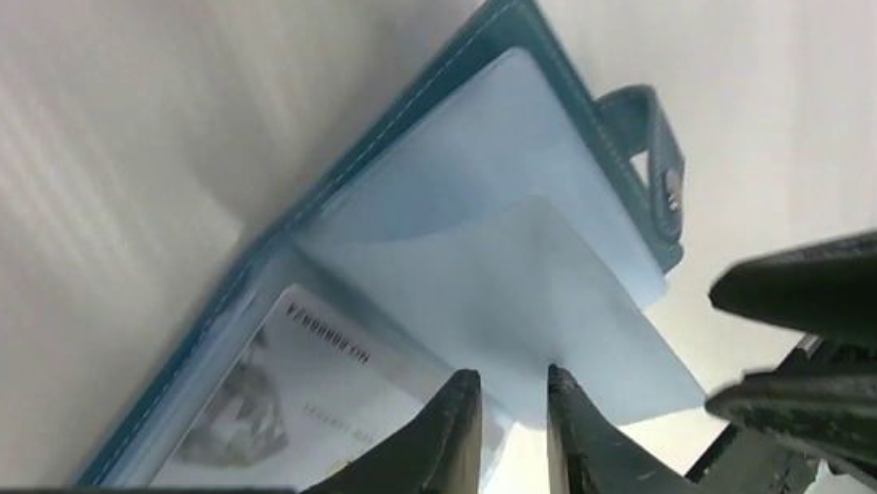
Query: Estimate how much forward motion is left before the fingertips draw level with the card holder at (487, 234).
Result: 1 in.
